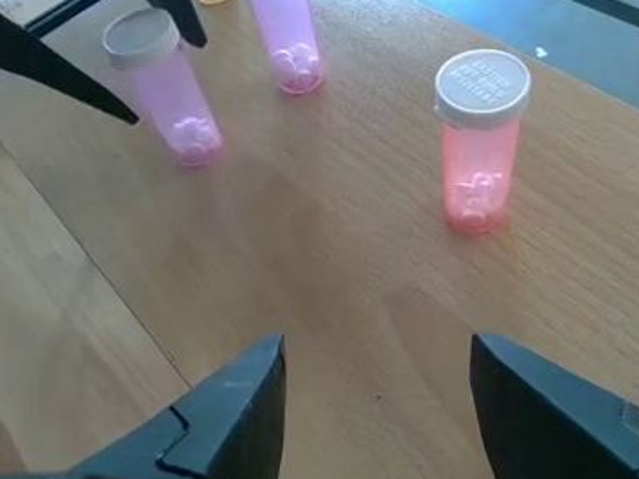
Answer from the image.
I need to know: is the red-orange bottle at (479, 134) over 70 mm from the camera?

yes

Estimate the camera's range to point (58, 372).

37.9 cm

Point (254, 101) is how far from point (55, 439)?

24.6 cm

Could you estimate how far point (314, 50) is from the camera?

25.7 cm

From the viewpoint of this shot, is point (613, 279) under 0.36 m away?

yes

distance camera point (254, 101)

26.6 cm

